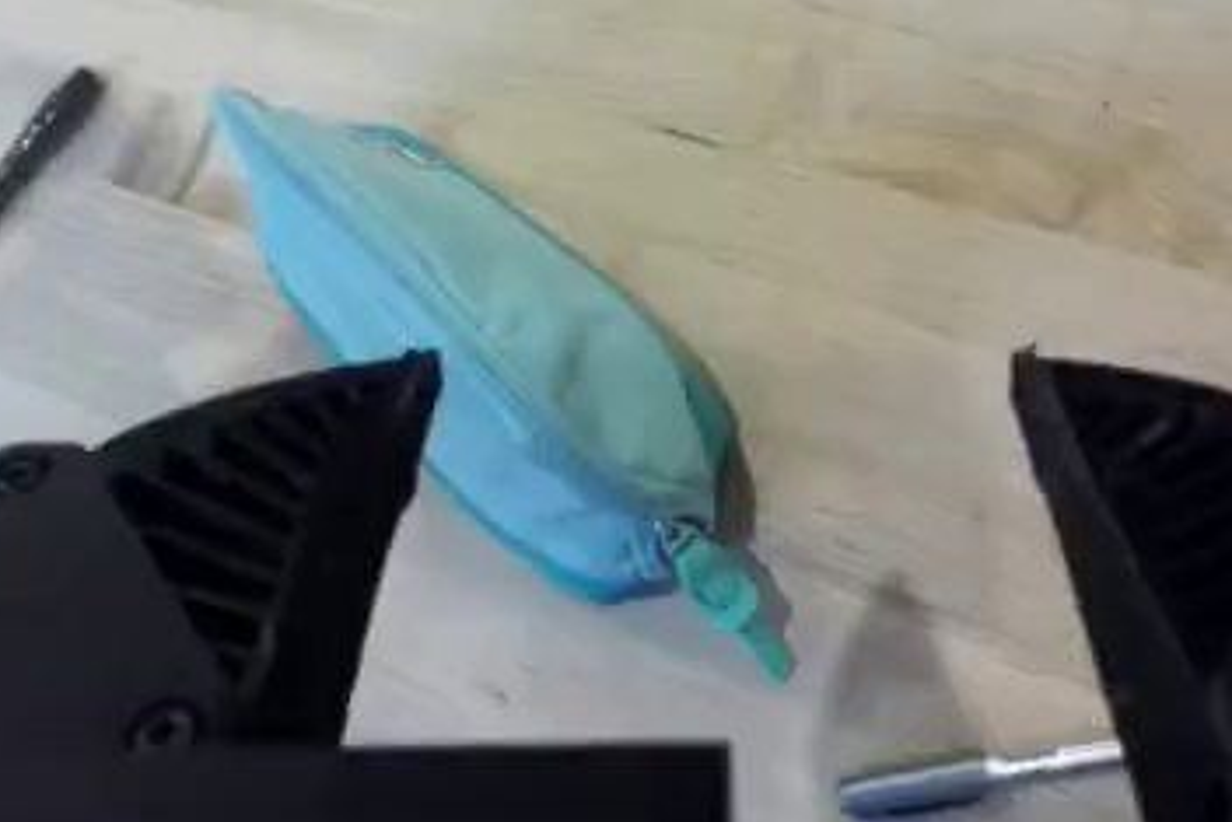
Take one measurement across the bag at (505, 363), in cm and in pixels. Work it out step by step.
Actual size ≈ 25.8 cm
Endpoints: (215, 97), (785, 620)
Size in the image = √((785 - 215)² + (620 - 97)²) = 774 px
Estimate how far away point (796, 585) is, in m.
0.415
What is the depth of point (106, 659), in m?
0.114
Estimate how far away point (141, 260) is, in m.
0.543
